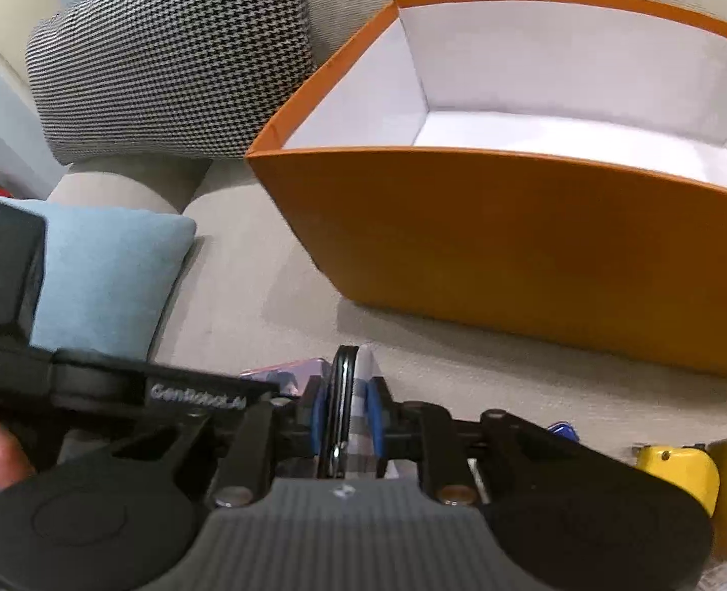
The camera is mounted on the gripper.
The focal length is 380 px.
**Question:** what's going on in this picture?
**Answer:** a black gripper is reaching in near a big orange box with a white inside, with cushions behind it and a few small items nearby.

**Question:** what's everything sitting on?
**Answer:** it looks like a beige fabric sofa.

**Question:** Find the distance between the point seen at (348, 401) and the camera. Use a full sentence.
**Answer:** The range from the camera to the point seen at (348, 401) is 124 mm.

**Question:** Would you say the houndstooth cushion seen at (171, 62) lies more than 160 mm from where the camera is?
**Answer:** Yes.

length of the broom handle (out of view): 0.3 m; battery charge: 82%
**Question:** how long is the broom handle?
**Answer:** the broom handle is 0.3 m long.

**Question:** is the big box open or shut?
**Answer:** open

